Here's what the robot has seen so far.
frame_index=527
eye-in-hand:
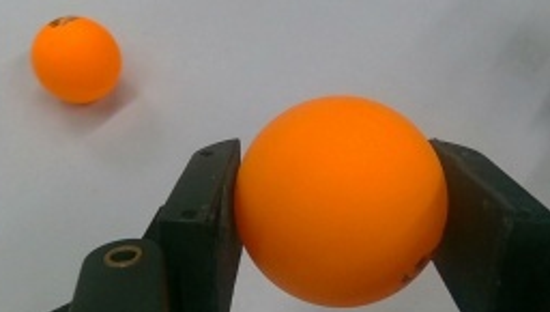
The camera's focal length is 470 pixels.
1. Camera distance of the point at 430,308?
about 8.4 inches
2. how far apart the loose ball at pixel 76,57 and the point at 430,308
about 7.8 inches
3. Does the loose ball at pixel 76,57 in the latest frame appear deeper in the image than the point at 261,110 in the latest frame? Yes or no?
no
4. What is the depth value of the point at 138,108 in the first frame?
about 9.6 inches
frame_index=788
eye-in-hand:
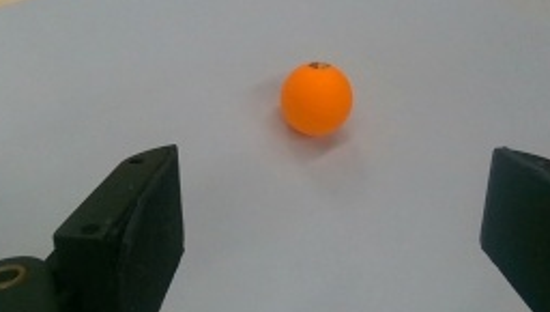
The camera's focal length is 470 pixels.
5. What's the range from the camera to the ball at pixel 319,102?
about 9.7 inches
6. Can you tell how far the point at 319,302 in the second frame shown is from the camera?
about 8.6 inches
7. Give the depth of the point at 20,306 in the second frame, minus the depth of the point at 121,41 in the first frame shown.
-7.9 inches
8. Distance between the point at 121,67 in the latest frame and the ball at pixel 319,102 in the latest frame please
about 4.7 inches
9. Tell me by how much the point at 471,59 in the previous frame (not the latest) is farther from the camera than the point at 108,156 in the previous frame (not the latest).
about 2.6 inches
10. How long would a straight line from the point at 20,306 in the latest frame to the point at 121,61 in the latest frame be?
about 9.3 inches
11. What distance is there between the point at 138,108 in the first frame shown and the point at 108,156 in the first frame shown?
about 1.2 inches
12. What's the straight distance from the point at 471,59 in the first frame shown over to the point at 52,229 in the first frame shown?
about 10.1 inches
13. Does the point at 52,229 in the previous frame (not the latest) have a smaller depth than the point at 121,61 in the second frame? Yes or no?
yes
